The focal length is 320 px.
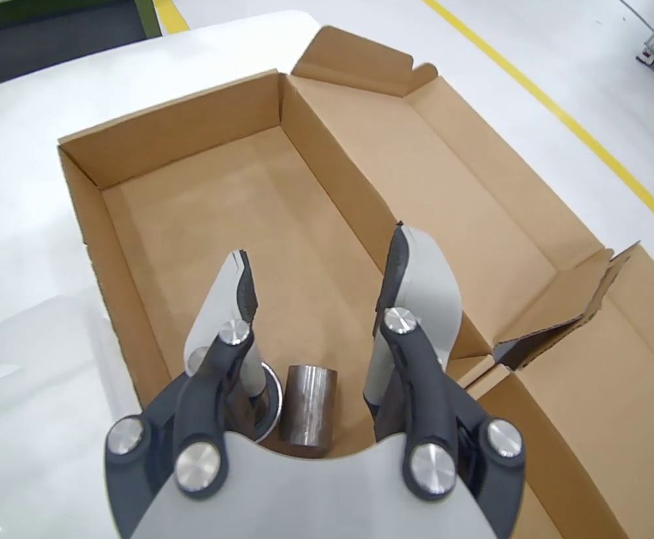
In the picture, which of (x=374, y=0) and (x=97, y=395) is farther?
(x=374, y=0)

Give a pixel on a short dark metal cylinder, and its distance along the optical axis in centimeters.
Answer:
(312,404), 21.7 centimeters

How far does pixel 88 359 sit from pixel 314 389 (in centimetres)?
18.0

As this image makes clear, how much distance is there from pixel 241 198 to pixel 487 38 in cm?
187.6

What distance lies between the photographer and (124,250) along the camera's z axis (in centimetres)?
28.0

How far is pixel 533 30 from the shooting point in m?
1.58

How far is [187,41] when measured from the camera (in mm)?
390

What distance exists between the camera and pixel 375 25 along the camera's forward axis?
1428mm

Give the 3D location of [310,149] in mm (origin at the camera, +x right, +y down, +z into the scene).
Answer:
(-19, -123, 315)

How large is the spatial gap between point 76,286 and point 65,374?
0.07 metres

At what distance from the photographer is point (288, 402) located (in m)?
0.22

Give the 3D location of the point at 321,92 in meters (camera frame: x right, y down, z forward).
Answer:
(-0.007, -0.180, 0.305)

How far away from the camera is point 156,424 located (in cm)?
7.5

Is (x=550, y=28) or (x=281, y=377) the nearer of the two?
(x=281, y=377)

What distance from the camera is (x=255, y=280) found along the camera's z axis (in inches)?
11.11

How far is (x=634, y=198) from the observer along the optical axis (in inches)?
46.44

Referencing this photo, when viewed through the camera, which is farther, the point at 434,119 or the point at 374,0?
the point at 374,0

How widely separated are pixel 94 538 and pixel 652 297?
20.71 inches
